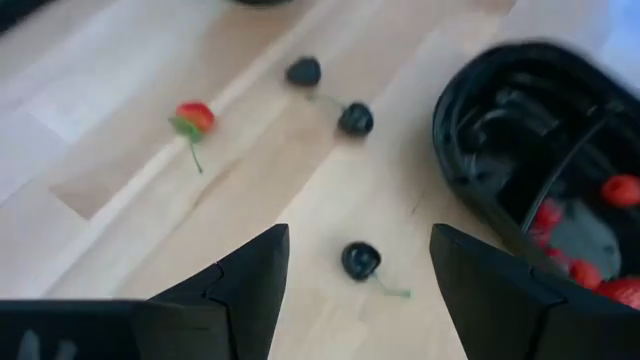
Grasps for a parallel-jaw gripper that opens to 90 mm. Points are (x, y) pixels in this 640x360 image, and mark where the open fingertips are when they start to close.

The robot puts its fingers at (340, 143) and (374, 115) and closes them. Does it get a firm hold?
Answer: Yes

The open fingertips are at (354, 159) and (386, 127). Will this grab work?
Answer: No

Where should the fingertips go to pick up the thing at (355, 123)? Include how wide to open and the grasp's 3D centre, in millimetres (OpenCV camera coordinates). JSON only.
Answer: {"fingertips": [[320, 149], [384, 101]], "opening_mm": 68, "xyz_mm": [23, -45, 246]}

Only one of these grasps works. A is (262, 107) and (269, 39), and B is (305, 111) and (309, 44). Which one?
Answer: B

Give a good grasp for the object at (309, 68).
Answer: [[302, 55], [303, 98]]

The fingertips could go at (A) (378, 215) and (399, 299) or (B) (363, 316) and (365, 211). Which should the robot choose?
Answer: B

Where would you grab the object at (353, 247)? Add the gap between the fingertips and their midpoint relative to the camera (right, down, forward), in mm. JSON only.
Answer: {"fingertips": [[349, 227], [364, 297]], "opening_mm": 46, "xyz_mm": [23, 52, 218]}

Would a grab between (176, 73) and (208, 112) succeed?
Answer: No

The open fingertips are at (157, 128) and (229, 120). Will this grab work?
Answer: Yes

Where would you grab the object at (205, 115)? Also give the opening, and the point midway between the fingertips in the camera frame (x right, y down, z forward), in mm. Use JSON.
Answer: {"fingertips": [[178, 104], [212, 144]], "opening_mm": 40, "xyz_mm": [-90, -42, 228]}

